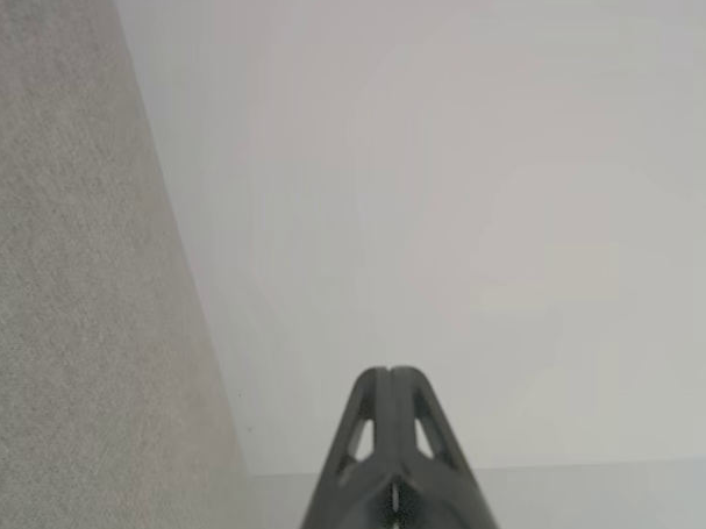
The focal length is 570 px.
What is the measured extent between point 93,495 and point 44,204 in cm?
13.9

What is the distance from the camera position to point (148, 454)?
33.9 centimetres

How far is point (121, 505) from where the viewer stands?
0.980 ft

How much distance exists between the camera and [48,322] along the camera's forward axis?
249 millimetres

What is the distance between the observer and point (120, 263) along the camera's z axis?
0.323m

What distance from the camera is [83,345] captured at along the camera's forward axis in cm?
27.6

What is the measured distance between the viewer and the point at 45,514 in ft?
0.775

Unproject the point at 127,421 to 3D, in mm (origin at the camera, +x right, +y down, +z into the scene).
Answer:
(-124, 86, 314)

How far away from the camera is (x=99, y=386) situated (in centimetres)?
28.6

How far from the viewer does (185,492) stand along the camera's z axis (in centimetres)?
39.4

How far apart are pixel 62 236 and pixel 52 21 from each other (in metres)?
0.101

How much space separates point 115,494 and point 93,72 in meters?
0.222

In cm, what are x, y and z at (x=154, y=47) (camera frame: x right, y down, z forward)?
(-18.3, -19.9, 54.3)

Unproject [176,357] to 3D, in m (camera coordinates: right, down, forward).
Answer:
(-0.123, 0.065, 0.399)

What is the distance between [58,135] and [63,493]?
0.161 m

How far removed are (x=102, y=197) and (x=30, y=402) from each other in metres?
0.119

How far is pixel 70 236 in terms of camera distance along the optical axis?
27.2 cm
